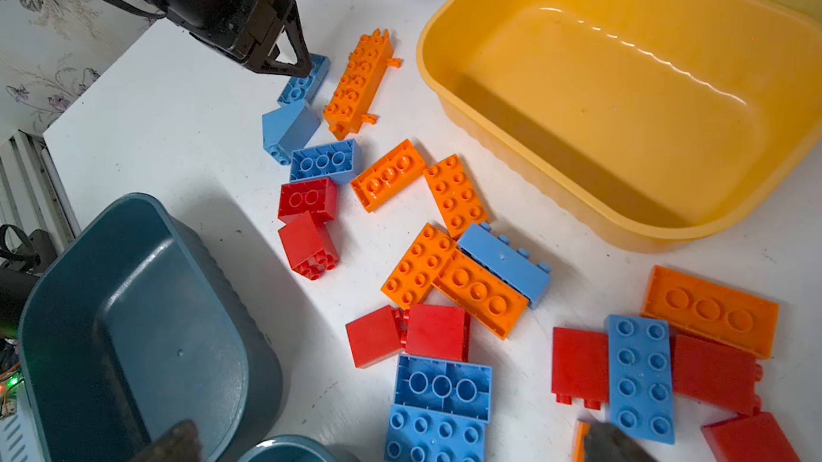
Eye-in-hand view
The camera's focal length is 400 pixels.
| end effector lateral offset to the orange lego located at x=720, y=313 (cm) | right: 20.3 |
| closer to TCP (the blue brick located at x=642, y=414/the yellow tub located at x=650, y=90) | blue brick |
| forward distance from the gripper tips along the gripper's pointing direction to the orange lego located at x=720, y=313 (cm) | 12.5 |
